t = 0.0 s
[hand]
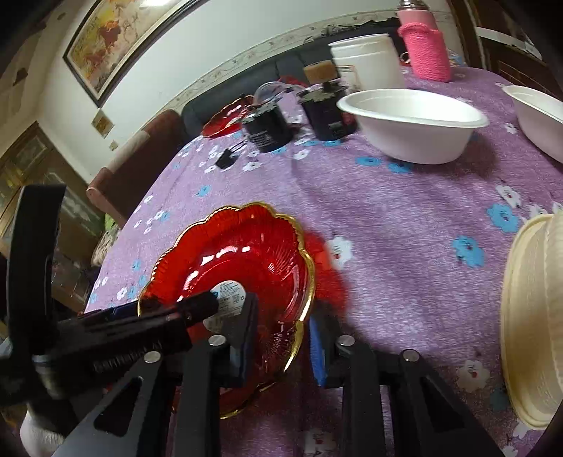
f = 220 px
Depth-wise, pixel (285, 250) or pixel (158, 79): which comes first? Pixel (285, 250).
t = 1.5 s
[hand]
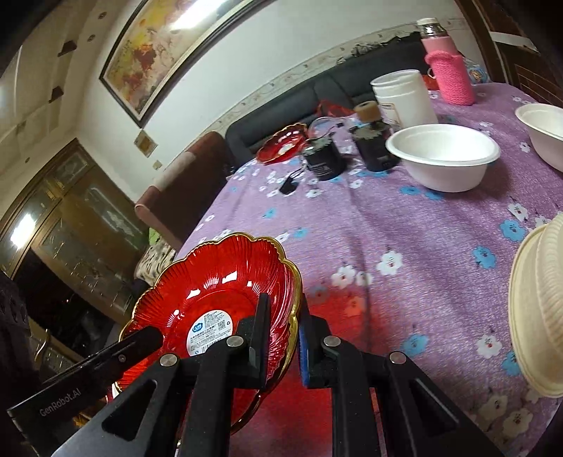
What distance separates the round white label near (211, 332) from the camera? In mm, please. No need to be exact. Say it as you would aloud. One hundred forty-six millimetres.
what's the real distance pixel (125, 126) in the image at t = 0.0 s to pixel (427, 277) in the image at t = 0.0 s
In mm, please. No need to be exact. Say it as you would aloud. Two thousand five hundred thirteen millimetres.
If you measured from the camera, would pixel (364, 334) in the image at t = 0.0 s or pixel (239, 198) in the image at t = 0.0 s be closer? Pixel (364, 334) in the image at t = 0.0 s.
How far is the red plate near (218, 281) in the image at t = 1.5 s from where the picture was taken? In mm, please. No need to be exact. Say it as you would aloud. One hundred seventy-five millimetres.
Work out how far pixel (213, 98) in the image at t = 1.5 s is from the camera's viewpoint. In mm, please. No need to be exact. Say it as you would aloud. One thousand four hundred seventy-three millimetres.
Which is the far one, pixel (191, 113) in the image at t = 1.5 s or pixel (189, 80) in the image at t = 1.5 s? Pixel (191, 113) in the image at t = 1.5 s.
